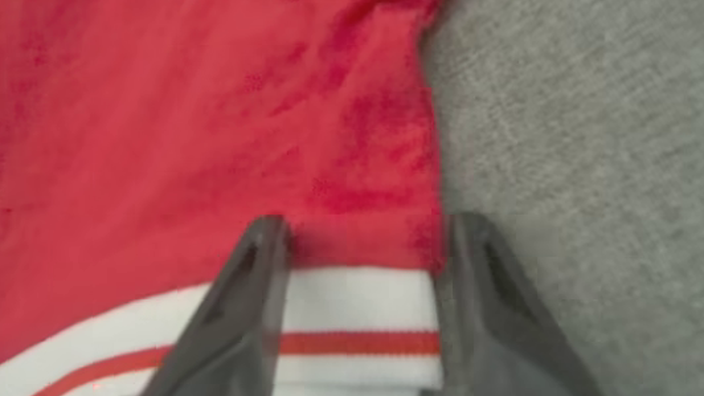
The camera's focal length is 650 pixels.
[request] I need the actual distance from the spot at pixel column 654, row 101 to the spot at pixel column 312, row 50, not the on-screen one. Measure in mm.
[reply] 53 mm.
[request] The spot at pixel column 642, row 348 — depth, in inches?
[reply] 3.3 in.
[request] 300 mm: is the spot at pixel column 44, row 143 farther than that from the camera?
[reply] Nope.
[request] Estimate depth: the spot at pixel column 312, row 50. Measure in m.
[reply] 0.108 m.
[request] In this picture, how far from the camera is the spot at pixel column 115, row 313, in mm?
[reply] 127 mm.
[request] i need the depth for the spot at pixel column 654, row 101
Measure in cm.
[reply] 8.6 cm.
